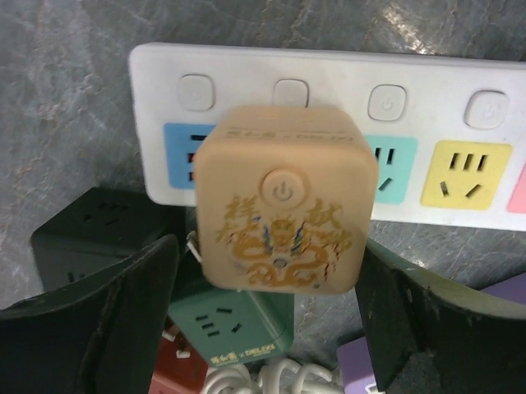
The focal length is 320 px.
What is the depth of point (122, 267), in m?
0.102
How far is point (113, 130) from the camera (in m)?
0.186
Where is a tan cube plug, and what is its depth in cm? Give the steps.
Position in the image: (283, 197)
Endpoints: (196, 197), (373, 202)
Size in pixels = sqrt((373 - 196)^2 + (202 - 197)^2) = 177 px
True size ≈ 5.4 cm
Distance = focal length * true size / size in pixels = 320 * 5.4 / 177 = 9.8 cm
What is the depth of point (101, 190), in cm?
19.6
